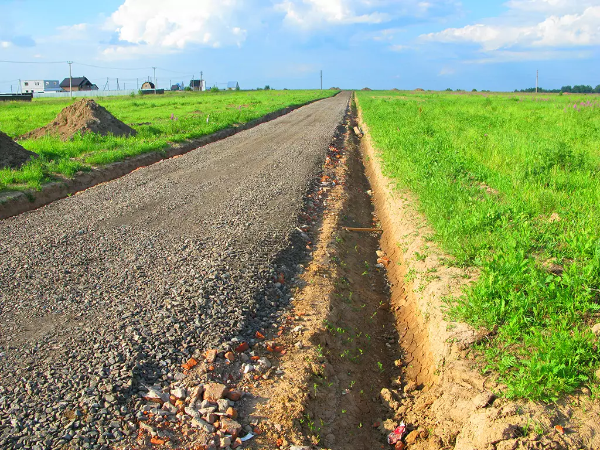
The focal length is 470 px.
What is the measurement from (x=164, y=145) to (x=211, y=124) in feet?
19.4

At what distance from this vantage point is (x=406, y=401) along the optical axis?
408 centimetres

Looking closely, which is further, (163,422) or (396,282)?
(396,282)

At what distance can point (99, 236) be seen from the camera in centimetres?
643

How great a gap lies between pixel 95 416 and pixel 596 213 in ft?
18.9

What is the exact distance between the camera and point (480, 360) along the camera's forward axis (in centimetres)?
389

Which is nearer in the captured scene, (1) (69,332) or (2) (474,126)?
(1) (69,332)

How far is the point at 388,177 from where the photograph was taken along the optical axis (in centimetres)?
1035

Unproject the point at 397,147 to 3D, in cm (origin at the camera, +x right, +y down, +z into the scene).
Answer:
(258, -205, 1234)

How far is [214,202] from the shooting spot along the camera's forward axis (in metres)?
8.22

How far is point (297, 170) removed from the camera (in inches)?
435

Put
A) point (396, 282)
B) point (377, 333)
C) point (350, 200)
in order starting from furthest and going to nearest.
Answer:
point (350, 200) > point (396, 282) > point (377, 333)

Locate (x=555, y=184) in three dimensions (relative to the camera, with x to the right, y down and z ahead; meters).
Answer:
(3.90, -0.61, 7.12)

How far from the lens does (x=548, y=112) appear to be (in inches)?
811

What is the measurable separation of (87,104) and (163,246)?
1291 cm

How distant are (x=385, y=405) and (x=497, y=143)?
8.62 metres

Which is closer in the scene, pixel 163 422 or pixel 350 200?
pixel 163 422

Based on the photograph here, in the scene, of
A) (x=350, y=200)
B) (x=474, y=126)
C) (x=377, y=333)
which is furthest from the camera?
(x=474, y=126)

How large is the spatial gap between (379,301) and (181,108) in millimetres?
30411

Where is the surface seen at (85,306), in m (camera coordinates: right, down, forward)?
(-2.04, 0.78, 4.45)

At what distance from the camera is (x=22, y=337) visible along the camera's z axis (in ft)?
12.9

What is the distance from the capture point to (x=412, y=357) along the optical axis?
4754 mm

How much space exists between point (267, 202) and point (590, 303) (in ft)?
17.7
